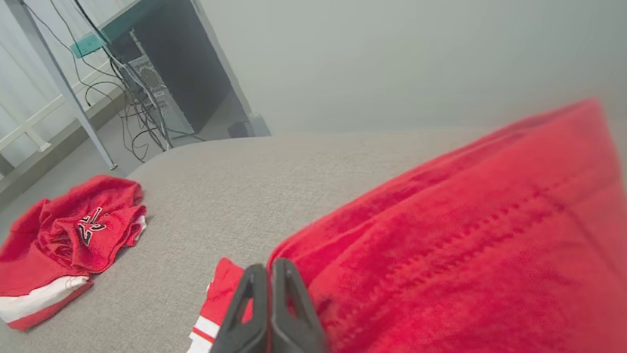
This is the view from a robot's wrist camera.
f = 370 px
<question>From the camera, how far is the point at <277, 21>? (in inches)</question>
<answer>29.5 in</answer>
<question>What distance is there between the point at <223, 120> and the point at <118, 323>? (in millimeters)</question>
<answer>1512 mm</answer>
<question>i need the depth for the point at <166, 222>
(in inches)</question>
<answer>15.7 in</answer>
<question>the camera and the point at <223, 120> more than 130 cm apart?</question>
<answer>Yes</answer>
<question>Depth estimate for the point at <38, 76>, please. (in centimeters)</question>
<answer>205.2 cm</answer>
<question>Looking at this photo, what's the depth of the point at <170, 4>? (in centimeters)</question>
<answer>162.6 cm</answer>
